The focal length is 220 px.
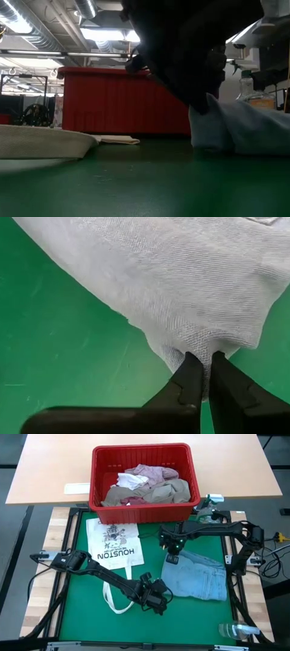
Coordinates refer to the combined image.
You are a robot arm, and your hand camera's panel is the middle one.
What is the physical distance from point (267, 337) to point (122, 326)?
0.364 ft

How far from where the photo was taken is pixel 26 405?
18.6 centimetres

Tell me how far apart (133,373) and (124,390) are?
1.5 centimetres

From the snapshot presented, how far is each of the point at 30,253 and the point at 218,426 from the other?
224mm

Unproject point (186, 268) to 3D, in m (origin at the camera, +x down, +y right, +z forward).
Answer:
(-0.033, 0.024, 0.127)

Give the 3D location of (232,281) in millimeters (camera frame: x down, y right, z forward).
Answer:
(-25, 50, 121)

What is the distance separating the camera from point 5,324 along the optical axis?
0.689 ft

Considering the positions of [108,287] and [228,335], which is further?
[108,287]

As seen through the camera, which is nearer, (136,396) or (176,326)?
(176,326)

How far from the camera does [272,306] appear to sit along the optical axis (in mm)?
157

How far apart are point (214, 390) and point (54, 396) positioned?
0.142 meters

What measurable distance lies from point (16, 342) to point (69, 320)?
0.162 feet

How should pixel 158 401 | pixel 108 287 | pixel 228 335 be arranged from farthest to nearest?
1. pixel 108 287
2. pixel 228 335
3. pixel 158 401

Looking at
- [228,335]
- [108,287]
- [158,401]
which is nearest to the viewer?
[158,401]

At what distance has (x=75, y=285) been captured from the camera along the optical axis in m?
0.203

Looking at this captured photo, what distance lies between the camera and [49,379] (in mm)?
187

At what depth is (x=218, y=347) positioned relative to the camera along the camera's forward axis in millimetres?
107

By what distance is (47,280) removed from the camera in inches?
8.33

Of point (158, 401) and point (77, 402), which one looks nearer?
point (158, 401)

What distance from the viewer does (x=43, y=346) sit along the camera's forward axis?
7.69 inches

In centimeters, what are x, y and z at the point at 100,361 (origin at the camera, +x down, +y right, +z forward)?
(2.8, -3.4, 18.0)

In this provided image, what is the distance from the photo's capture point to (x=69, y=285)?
205mm

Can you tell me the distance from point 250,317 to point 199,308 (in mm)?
29
